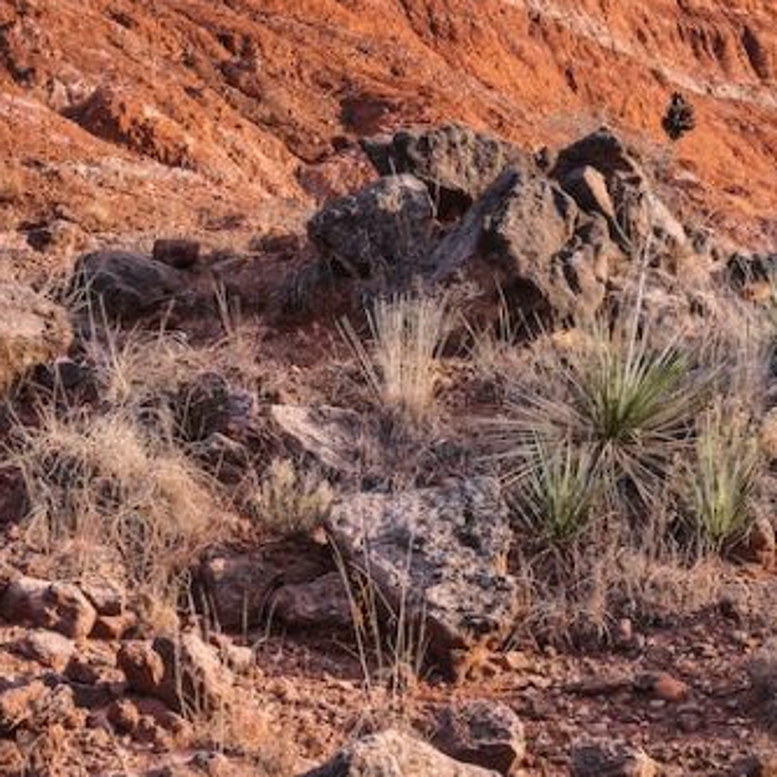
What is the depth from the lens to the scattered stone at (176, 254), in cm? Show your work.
Edge pixels: (151, 249), (201, 255)
Actual size across the view: about 27.9 cm
Size in pixels = sqrt((201 - 151)^2 + (255 - 249)^2) = 50 px
Focal length: about 1430 px
Distance = focal length * actual size / size in pixels = 1430 * 27.9 / 50 = 797.9 cm
